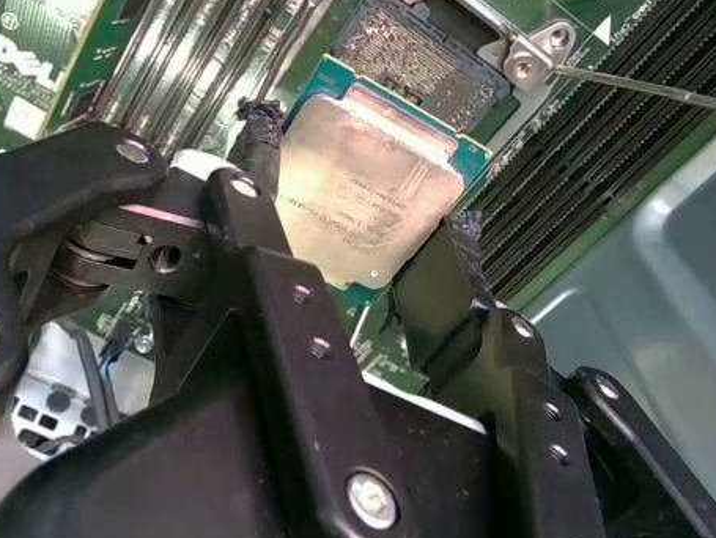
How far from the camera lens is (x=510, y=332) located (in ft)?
0.40

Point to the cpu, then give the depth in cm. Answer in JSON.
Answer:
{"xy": [372, 191], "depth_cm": 14.4}

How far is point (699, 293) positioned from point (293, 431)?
160 mm

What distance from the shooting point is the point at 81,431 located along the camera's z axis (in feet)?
0.92

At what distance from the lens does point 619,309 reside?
0.678ft

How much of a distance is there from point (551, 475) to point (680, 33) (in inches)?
6.03

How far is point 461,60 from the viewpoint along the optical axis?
18.5cm

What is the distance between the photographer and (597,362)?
0.20 meters

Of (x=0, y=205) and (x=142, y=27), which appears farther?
(x=142, y=27)

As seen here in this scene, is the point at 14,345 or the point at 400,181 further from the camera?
the point at 400,181

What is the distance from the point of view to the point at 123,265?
0.10 m

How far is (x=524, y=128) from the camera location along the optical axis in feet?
0.66

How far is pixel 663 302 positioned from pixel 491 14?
99 mm

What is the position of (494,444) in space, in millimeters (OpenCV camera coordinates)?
(19, 25, 92)

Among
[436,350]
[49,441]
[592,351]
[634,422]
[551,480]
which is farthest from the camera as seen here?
[49,441]

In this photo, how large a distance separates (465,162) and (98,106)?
0.377 feet

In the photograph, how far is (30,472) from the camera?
2.22 inches

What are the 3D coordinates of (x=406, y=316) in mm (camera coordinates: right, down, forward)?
(11, 11, 149)
